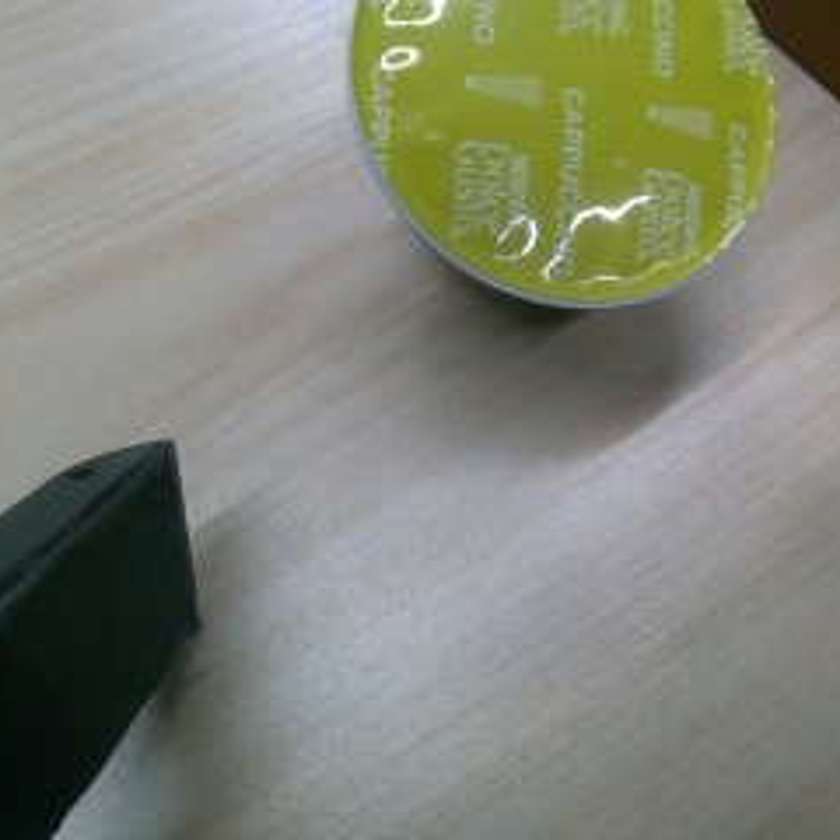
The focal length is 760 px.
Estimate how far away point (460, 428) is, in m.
0.112
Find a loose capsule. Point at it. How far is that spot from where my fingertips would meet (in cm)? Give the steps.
Where the fingertips would meet: pixel (544, 470), depth ≈ 11.4 cm
Loose capsule: pixel (561, 148), depth ≈ 8.9 cm
Forward = object depth - fingertip depth = 8.9 - 11.4 = -2.5 cm
Right of the fingertips ≈ 0.0 cm
Down from the fingertips ≈ -3.9 cm
Straight-line distance = √(forward² + right² + down²) = √((-2.5)² + 0.0² + (-3.9)²) = 4.6 cm
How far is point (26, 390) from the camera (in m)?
0.114
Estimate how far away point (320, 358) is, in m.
0.117
